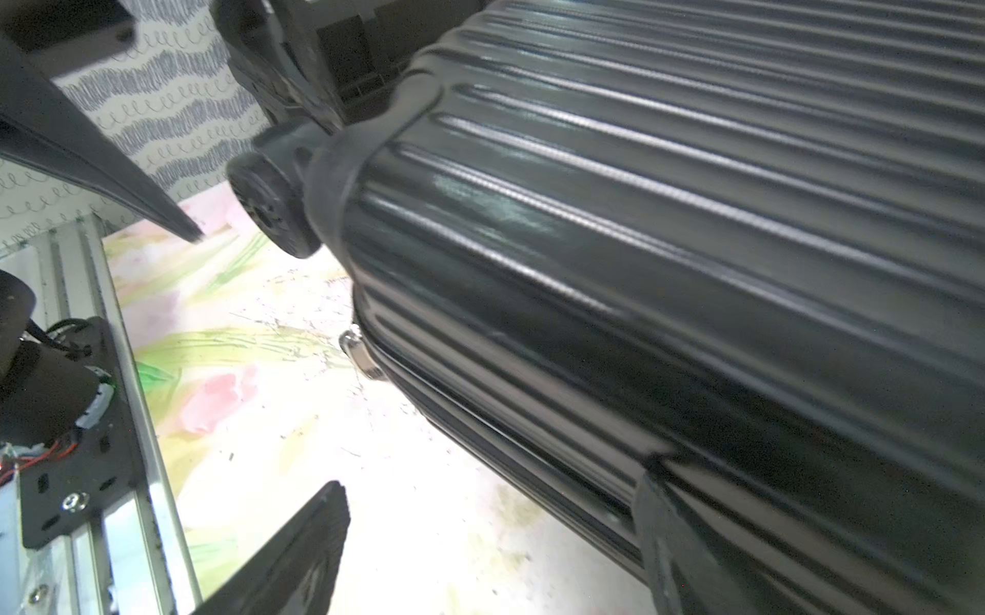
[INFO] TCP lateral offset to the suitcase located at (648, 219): Right by 3.8 cm.
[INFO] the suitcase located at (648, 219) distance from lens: 8.4 cm.
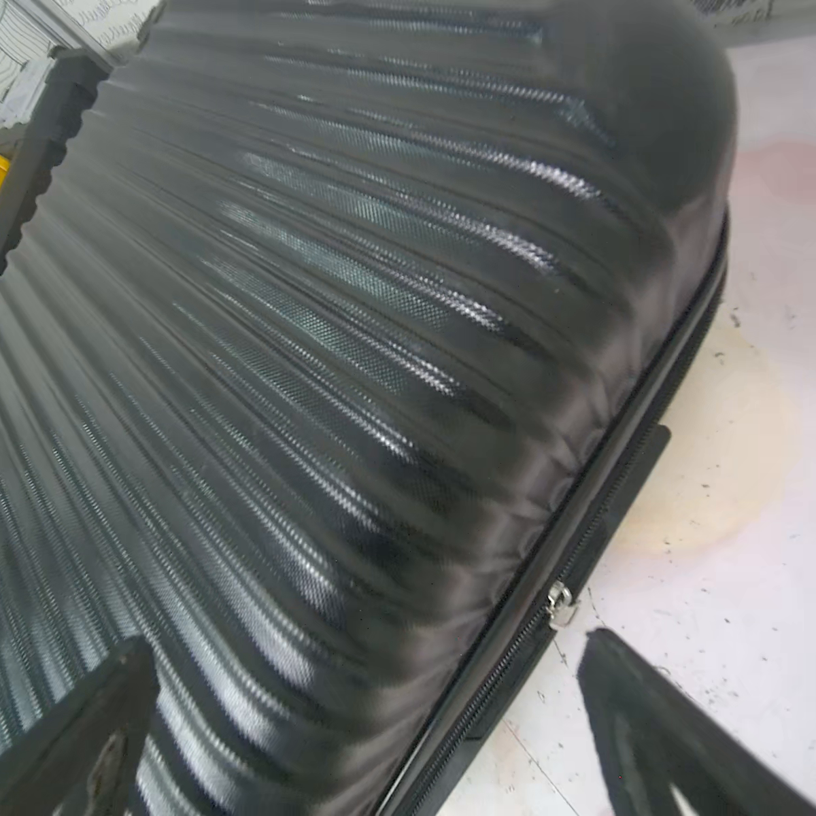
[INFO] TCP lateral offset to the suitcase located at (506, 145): Right by 3.5 cm.
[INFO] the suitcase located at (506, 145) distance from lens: 11.5 cm.
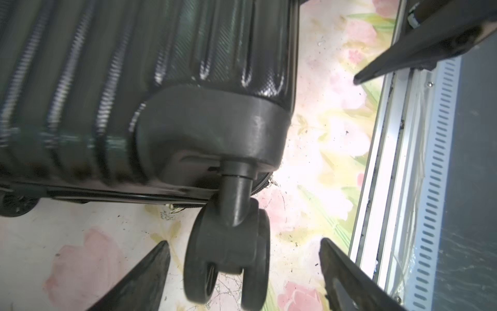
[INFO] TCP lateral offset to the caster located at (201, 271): Left by 2.0 cm.
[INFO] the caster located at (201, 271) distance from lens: 7.5 cm.
